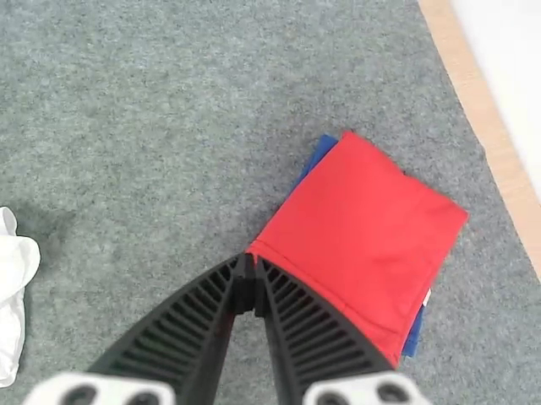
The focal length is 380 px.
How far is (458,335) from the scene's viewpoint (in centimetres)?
36.7

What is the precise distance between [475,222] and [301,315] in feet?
1.195

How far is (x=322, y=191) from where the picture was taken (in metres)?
0.335

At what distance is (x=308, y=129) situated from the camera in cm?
38.9

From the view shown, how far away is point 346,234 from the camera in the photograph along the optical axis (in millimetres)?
326

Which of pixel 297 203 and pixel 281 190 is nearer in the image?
pixel 297 203

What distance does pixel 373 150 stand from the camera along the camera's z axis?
1.178 ft

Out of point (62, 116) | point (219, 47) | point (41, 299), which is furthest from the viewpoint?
point (219, 47)

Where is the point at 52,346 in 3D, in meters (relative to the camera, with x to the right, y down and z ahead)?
(-0.175, 0.111, 0.296)

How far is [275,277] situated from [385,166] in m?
0.258

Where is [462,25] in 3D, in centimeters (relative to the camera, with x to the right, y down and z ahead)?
(22.9, -22.1, 47.5)

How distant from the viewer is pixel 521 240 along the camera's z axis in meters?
0.419

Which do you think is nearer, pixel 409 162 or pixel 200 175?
pixel 200 175

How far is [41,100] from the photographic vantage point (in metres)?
0.340

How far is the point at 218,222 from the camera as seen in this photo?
34.4 centimetres

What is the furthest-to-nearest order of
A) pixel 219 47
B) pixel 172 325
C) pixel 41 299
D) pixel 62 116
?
1. pixel 219 47
2. pixel 62 116
3. pixel 41 299
4. pixel 172 325

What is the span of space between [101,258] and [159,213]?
5.9cm

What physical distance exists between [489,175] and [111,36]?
0.421 meters

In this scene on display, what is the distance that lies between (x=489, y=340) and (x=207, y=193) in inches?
12.10

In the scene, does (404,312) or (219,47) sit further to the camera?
(219,47)

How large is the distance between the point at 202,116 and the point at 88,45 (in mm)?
125

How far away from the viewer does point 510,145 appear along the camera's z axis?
1.474 ft

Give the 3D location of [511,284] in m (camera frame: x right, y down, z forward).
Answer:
(0.240, 0.084, 0.394)
